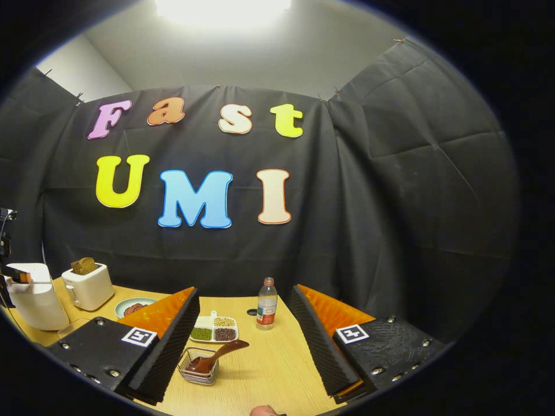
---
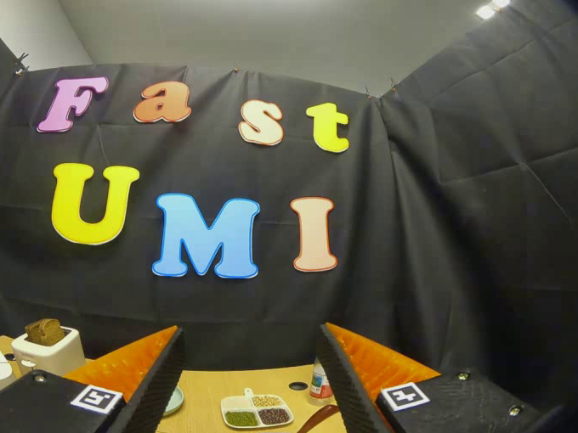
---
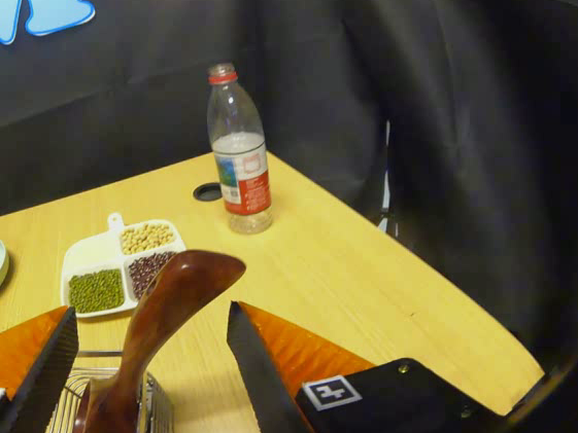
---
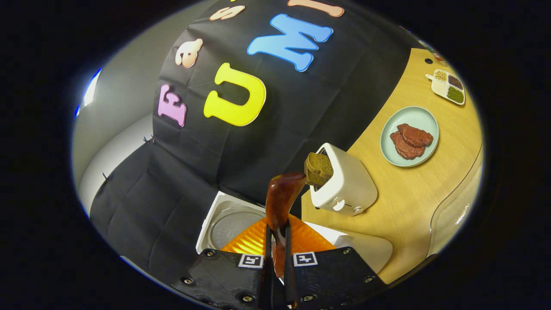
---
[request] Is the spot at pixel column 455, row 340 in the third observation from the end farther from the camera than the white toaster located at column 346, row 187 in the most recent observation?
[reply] yes
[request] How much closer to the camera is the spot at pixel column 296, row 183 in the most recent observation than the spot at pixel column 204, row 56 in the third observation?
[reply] 528 mm
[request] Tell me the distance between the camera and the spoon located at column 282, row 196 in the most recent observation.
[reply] 93 mm
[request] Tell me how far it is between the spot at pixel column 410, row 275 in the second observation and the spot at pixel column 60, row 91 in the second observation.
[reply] 1711 mm
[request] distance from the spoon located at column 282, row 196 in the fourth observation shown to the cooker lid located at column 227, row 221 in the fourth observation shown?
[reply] 292 mm
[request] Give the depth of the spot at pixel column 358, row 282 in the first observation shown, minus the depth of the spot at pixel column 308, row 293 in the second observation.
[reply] -304 mm
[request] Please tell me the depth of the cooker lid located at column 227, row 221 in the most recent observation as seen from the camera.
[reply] 301 mm
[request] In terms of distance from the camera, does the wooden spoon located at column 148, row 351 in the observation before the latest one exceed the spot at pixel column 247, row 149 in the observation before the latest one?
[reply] no
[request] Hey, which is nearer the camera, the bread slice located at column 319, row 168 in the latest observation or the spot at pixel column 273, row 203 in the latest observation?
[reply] the spot at pixel column 273, row 203 in the latest observation
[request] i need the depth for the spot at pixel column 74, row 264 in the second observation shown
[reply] 708 mm
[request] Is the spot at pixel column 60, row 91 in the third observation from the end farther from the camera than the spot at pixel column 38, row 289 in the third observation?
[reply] yes
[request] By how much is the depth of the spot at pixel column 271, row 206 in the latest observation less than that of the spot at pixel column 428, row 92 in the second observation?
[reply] 864 mm
